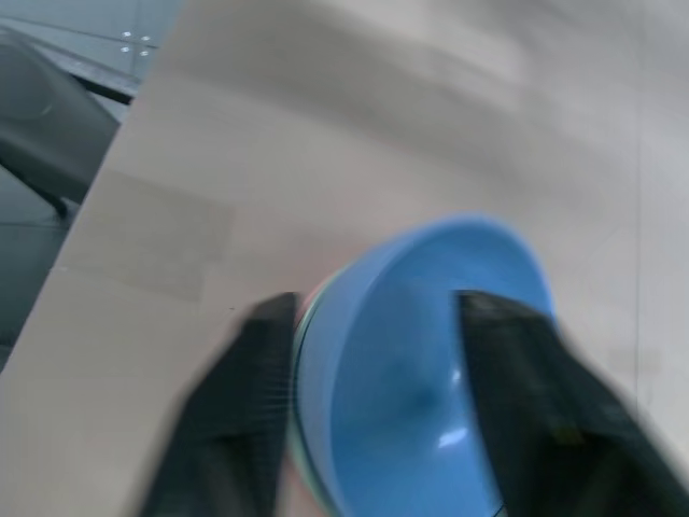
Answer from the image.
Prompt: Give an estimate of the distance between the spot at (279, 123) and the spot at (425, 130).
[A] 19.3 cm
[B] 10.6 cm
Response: B

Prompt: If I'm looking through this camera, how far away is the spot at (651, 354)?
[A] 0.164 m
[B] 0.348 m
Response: B

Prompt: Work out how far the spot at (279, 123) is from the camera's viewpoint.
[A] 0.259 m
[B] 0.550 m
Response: A

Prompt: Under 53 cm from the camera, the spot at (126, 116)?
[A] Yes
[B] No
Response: A

